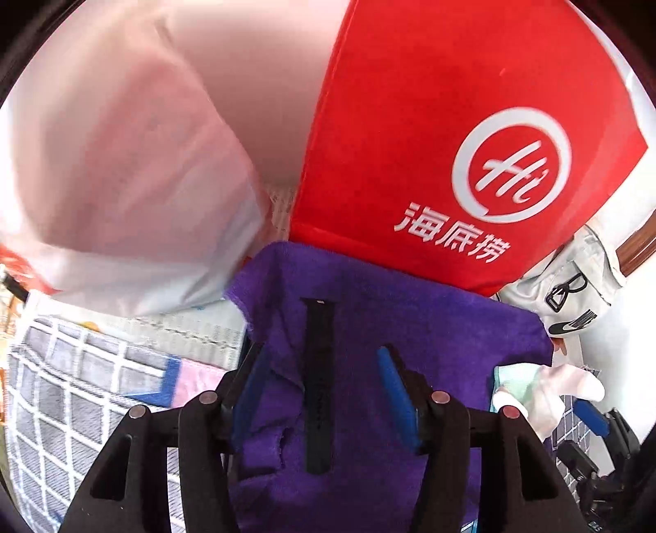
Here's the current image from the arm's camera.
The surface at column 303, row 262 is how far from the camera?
0.182 metres
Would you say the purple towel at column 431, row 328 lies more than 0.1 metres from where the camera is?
yes
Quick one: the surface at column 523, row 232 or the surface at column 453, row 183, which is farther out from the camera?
the surface at column 523, row 232
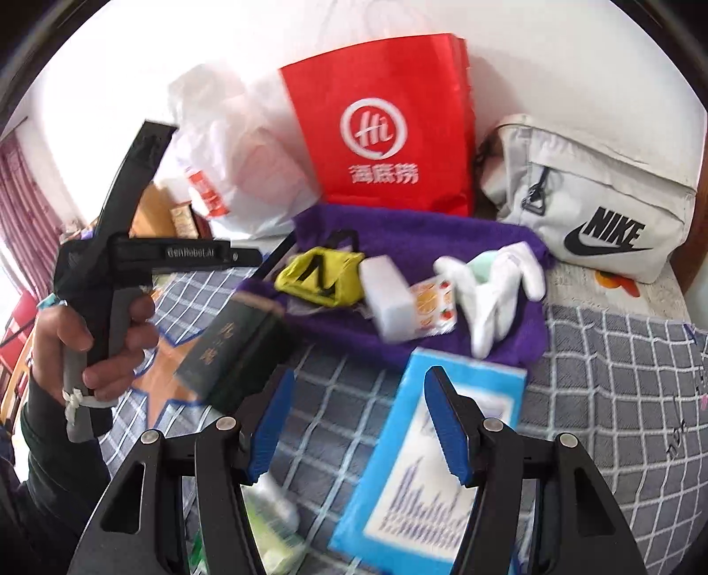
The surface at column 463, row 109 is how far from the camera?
0.236 metres
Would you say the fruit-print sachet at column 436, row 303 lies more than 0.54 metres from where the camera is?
no
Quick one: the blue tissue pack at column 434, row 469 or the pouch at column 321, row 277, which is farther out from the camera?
the pouch
